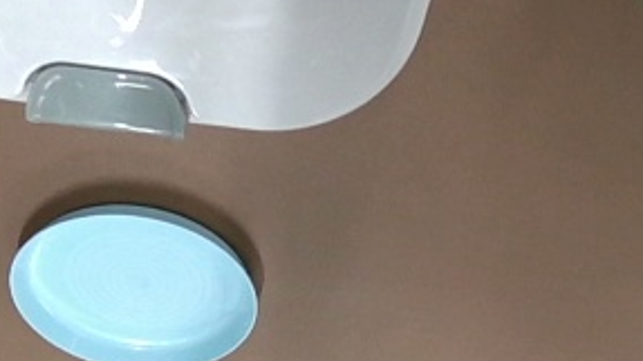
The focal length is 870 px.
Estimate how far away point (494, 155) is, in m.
0.58
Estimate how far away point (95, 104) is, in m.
0.35
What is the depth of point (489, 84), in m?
0.54
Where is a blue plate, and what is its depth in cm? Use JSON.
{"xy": [133, 288], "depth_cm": 67.7}
